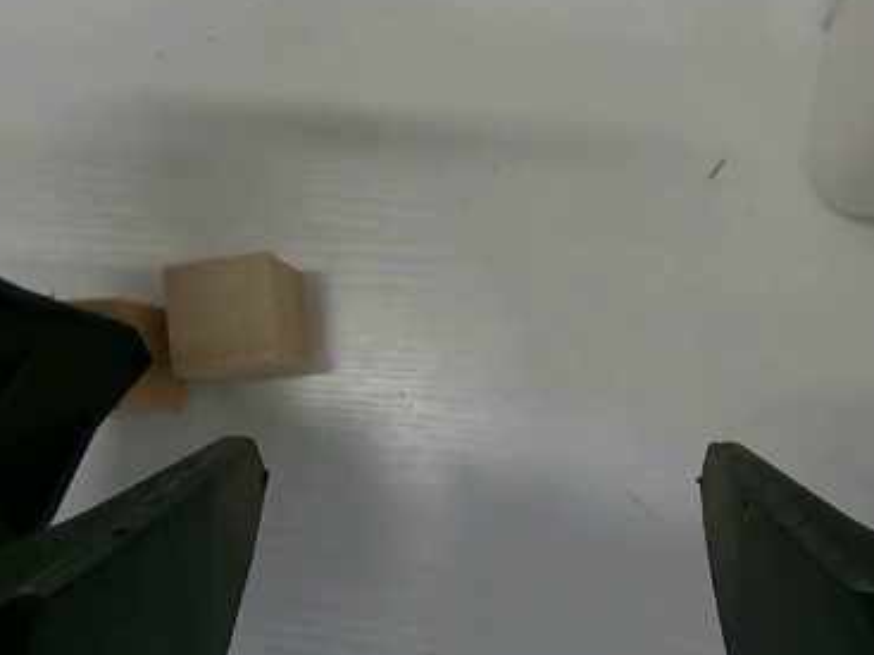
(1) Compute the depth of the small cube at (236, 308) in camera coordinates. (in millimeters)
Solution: Around 244 mm.
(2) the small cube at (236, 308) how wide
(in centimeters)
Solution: Around 3.5 cm.
